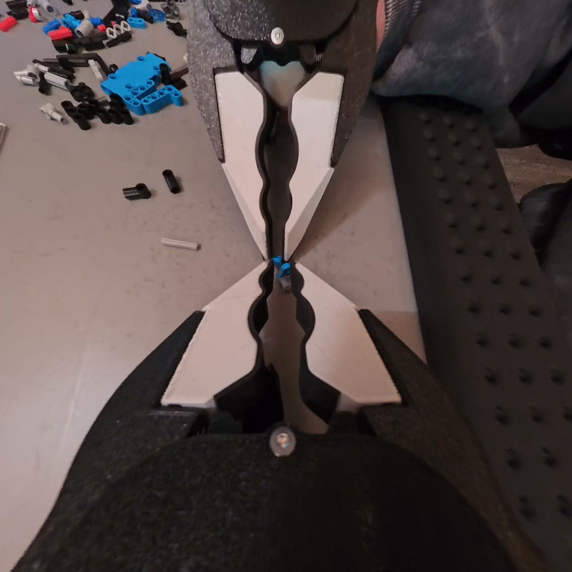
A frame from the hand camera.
1. Compute the depth of the grey table seen at [93, 309] in camera coordinates.
I'd estimate 0.145 m.
2. Compute the depth of the black perforated mat seen at [464, 278] in camera coordinates.
I'd estimate 0.167 m.
3. Compute the depth of pixel [411, 378] in camera coordinates.
I'd estimate 0.069 m.
4. Compute the depth of pixel [388, 74] in camera coordinates.
I'd estimate 0.210 m.
5. Compute the depth of the grey axle seen at [179, 243] in camera coordinates.
I'd estimate 0.163 m.
6. Compute the depth of pixel [183, 370] in camera coordinates.
I'd estimate 0.071 m.
